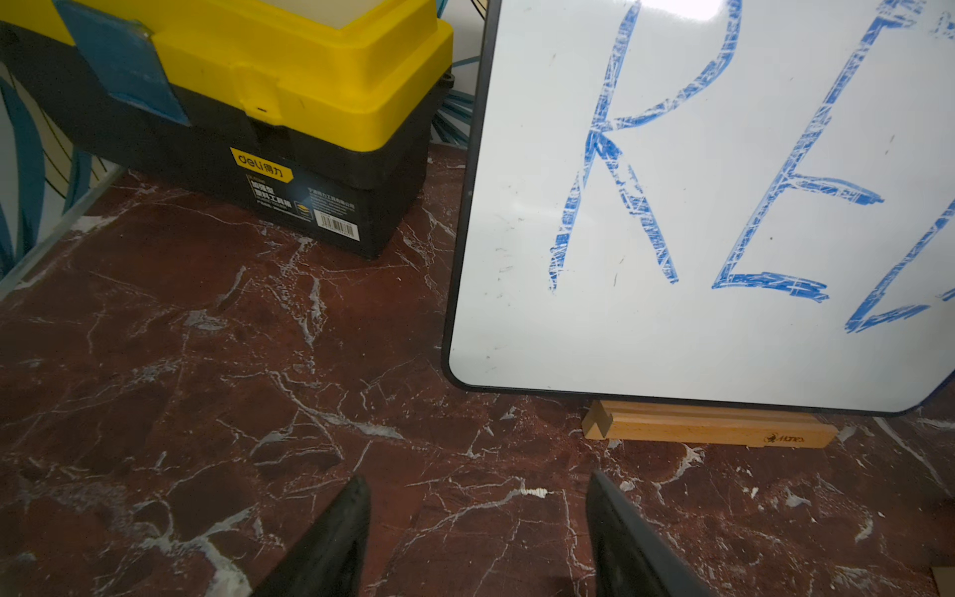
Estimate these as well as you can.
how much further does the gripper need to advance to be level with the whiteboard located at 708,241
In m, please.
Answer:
roughly 0.127 metres
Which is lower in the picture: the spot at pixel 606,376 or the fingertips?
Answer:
the fingertips
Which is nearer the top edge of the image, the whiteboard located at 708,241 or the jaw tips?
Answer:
the whiteboard located at 708,241
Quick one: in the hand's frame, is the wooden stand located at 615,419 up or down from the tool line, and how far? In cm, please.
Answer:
down 8.7 centimetres
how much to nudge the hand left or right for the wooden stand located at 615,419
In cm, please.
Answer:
right 9.5 centimetres
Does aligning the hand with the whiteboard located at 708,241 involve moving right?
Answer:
yes
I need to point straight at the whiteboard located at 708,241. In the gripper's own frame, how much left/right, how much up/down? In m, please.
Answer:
right 0.136 metres and up 0.027 metres
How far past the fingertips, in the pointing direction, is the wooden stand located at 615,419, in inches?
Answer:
roughly 4.2 inches
